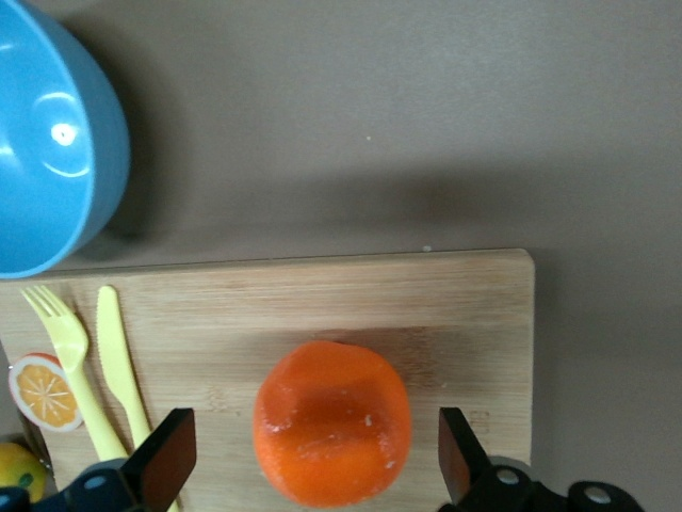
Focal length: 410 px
- the spot at pixel (109, 160) to the spot at pixel (433, 41) dist (m): 0.154
- distance camera to the spot at pixel (433, 41) (m): 0.184
- depth to the spot at pixel (415, 411) (m): 0.224
